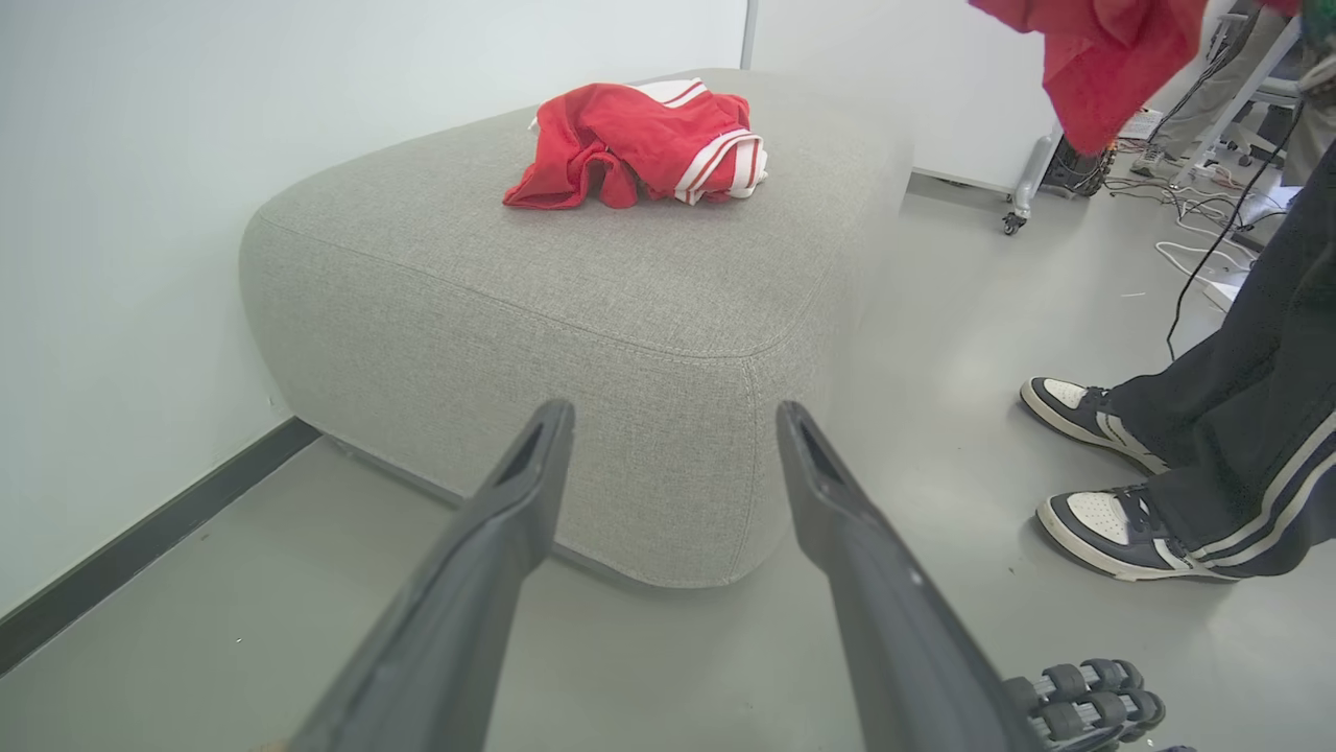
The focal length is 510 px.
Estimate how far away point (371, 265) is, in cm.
39.6
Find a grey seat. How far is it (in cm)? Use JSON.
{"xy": [585, 281], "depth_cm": 36.3}
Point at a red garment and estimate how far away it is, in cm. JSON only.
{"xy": [637, 142], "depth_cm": 38.8}
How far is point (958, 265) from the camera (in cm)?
125.8
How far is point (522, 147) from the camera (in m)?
0.517
